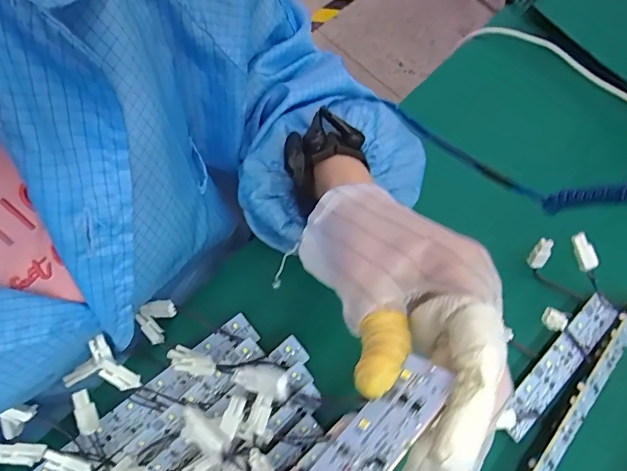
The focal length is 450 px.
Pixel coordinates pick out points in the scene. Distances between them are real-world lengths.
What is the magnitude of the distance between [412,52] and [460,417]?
156.3cm

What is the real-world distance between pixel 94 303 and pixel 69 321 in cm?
1.7

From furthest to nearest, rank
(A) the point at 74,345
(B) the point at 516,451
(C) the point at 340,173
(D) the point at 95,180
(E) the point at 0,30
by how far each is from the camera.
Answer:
(B) the point at 516,451
(C) the point at 340,173
(A) the point at 74,345
(D) the point at 95,180
(E) the point at 0,30

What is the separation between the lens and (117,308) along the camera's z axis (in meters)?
0.227

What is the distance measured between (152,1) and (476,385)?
0.225m

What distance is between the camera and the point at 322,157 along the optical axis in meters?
0.276

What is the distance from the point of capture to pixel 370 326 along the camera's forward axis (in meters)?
0.180

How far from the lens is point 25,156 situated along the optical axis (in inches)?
6.51

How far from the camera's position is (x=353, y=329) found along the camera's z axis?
18.9 centimetres

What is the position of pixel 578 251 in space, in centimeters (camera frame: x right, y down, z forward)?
(19.4, 1.2, 33.5)

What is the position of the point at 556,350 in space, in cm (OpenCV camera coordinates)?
(17.9, 8.5, 33.2)

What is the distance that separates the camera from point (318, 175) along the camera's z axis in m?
0.282

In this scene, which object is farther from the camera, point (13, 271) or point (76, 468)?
point (76, 468)

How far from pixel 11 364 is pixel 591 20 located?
4.127 ft

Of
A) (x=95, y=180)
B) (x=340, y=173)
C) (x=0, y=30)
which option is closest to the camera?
(x=0, y=30)

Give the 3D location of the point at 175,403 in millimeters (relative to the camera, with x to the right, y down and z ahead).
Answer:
(-92, 113, 293)

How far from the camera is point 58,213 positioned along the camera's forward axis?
7.07 inches

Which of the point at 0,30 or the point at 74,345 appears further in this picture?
the point at 74,345

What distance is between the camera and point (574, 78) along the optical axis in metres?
0.455

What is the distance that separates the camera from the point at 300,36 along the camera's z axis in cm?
35.8

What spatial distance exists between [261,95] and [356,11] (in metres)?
1.477

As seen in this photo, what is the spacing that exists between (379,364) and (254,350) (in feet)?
0.558

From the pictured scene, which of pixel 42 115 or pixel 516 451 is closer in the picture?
pixel 42 115
